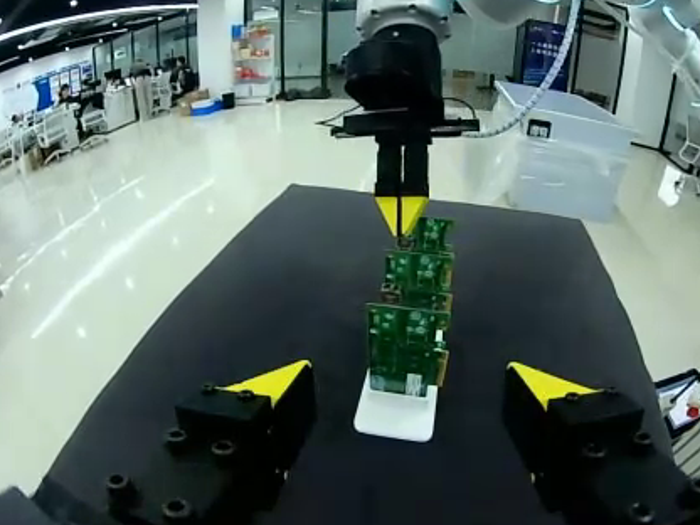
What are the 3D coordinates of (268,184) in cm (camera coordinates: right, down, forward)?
(-69.3, -63.3, 285.3)

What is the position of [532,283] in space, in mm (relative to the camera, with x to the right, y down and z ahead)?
(289, 37, 512)

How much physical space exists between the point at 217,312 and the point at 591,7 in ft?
19.870

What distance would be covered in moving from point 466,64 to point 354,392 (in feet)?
17.623

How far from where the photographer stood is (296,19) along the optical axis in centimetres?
493.3

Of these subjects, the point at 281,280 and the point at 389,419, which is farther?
the point at 281,280

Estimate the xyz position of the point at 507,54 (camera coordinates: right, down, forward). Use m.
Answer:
(2.202, -3.074, 4.180)

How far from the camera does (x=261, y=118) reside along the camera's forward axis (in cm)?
485.0

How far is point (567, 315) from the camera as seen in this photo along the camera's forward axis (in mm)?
445

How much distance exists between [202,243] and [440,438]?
2.111m

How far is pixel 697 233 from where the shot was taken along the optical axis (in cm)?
192.6

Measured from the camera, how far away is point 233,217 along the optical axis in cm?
240.0

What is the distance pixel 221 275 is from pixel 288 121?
4475 millimetres

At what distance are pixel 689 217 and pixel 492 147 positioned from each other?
2.110 metres

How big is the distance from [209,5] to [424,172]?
654.0cm

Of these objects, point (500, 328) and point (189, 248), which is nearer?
point (500, 328)

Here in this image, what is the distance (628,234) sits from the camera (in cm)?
196.2

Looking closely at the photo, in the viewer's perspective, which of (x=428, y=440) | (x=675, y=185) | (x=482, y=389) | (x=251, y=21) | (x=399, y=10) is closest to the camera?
(x=399, y=10)

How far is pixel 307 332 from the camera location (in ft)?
1.500

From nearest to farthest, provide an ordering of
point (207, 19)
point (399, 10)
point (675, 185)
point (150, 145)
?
point (399, 10), point (675, 185), point (150, 145), point (207, 19)

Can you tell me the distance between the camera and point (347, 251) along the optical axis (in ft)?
1.998

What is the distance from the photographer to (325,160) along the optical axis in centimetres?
326.4

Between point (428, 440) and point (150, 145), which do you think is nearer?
point (428, 440)
